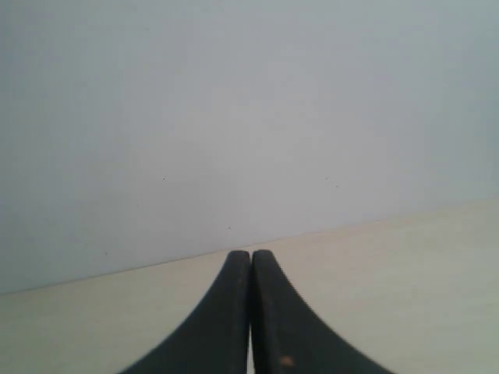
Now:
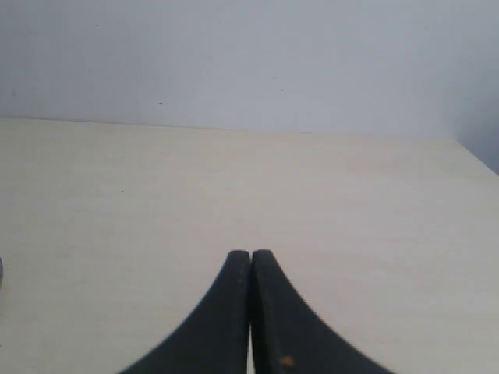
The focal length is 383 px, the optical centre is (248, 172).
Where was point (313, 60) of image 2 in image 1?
[358, 153]
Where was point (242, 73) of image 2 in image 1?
[296, 183]
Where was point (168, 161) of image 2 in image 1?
hidden
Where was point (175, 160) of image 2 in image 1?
hidden
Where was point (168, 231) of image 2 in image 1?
hidden
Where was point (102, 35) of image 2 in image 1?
[171, 185]
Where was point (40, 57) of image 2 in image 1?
[124, 217]
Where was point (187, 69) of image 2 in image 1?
[247, 193]
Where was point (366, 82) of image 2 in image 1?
[419, 158]
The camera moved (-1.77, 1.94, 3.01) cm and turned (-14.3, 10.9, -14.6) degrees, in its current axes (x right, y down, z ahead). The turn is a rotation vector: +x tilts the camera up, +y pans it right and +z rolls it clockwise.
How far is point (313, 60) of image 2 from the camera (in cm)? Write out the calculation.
Match in image 1: (358, 153)
Lens distortion: small
With the camera's turn undone = (358, 153) rotated by (14.3, -10.9, 14.6) degrees = (299, 77)
Shift in y = 77 - 60 = 17 px
Pixels from centre = 77 - 172 = -95 px
Depth = (focal length × move down - pixels from centre × move ahead) / shift = (383 × 1.94 - (-95) × 3.01) / 17 = (743.02 - (-285.95)) / 17 = 1028.97 / 17 = 60.5 cm
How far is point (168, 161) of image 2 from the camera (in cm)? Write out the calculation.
Match in image 1: hidden, so can't triangulate
Estimated depth ≈ 56.3 cm
